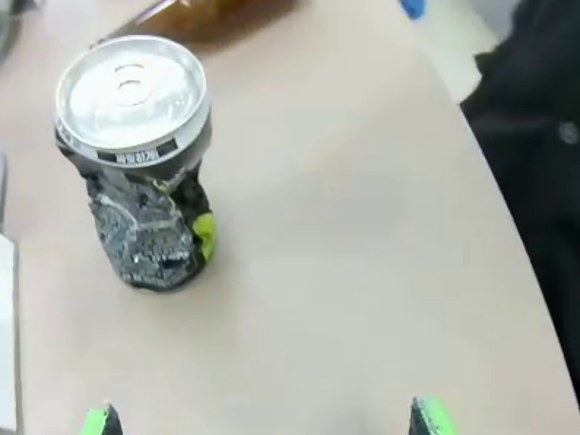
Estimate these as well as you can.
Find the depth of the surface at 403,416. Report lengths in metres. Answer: Roughly 0.253m
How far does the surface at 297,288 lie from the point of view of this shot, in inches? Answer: Roughly 11.3in
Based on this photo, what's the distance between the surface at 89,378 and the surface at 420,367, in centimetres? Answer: Roughly 17.3cm
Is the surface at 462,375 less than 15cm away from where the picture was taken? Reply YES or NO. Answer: NO
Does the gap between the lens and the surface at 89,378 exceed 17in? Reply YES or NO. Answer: NO
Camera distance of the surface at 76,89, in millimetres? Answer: Roughly 178mm
